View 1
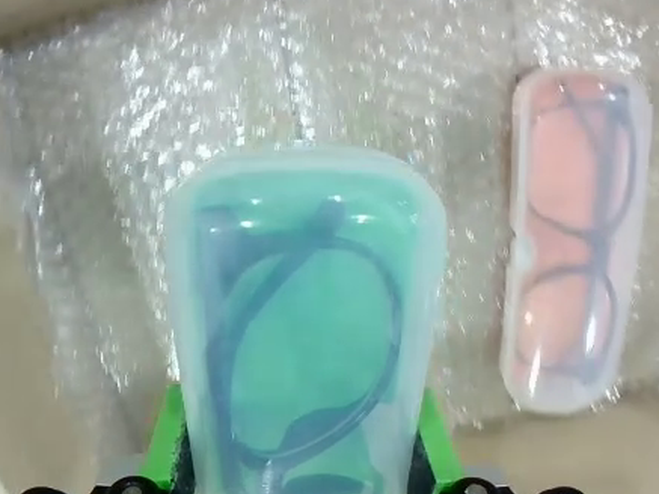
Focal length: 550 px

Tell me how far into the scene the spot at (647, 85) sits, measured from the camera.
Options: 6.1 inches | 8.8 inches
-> 8.8 inches
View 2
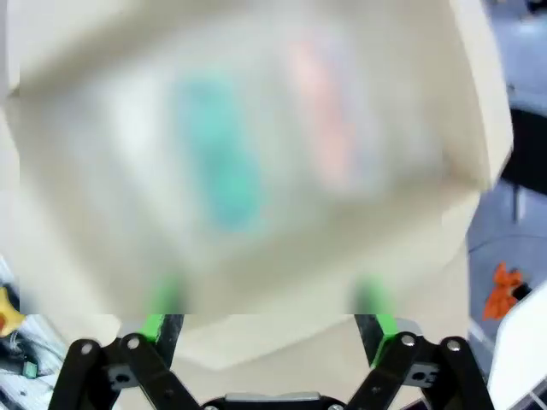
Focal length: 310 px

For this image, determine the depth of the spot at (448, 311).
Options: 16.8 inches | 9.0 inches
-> 16.8 inches
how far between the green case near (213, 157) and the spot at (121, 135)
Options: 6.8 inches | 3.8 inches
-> 3.8 inches
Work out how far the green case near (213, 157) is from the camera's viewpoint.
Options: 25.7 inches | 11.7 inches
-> 11.7 inches
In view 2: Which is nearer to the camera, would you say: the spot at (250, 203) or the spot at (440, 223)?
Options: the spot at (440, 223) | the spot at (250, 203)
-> the spot at (440, 223)
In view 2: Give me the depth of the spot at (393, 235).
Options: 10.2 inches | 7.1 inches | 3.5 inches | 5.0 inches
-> 10.2 inches
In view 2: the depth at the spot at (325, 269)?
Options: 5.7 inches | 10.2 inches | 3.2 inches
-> 10.2 inches
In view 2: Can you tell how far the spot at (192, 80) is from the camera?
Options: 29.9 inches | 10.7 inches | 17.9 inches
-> 10.7 inches
